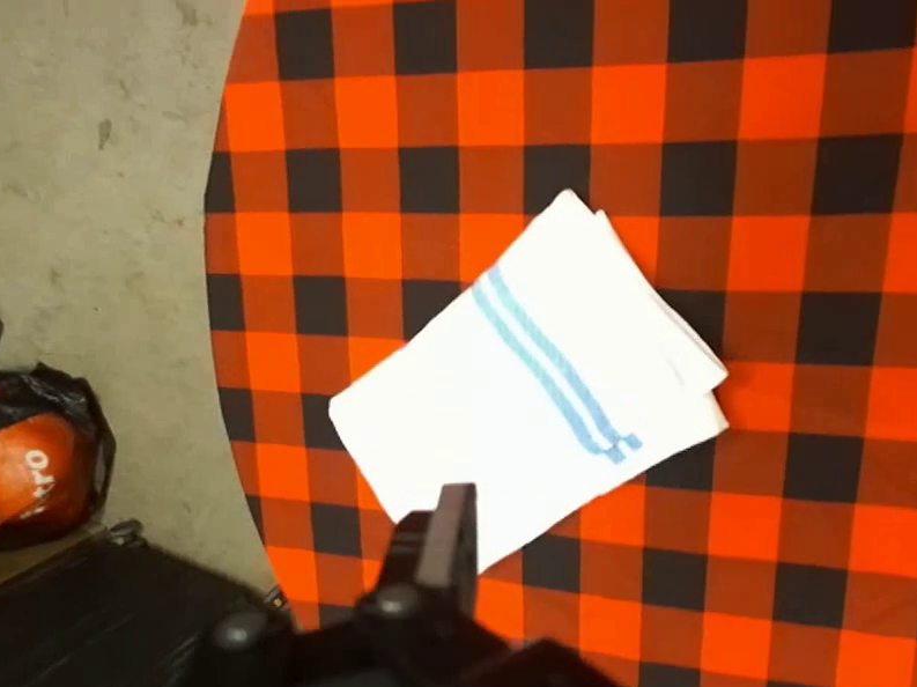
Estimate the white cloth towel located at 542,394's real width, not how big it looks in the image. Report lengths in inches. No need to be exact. Something like 6 inches.
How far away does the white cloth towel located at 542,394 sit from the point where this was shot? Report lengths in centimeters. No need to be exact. 52 centimeters from the camera.
